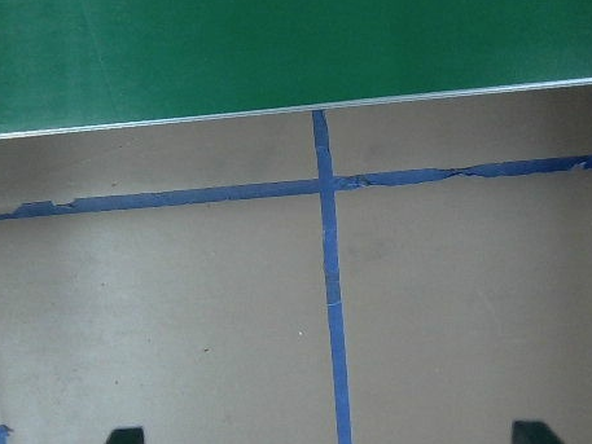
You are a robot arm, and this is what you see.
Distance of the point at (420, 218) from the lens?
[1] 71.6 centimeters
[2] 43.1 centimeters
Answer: 2
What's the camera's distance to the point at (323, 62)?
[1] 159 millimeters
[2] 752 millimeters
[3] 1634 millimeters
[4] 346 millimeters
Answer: 4
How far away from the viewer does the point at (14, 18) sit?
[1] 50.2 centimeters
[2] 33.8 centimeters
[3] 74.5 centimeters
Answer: 2
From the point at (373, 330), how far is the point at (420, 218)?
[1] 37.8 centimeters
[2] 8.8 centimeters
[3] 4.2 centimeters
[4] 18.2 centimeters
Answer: 2
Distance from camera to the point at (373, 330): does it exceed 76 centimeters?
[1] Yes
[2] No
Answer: 2
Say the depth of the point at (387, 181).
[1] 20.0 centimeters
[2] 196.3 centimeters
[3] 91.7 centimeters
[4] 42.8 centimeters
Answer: 4
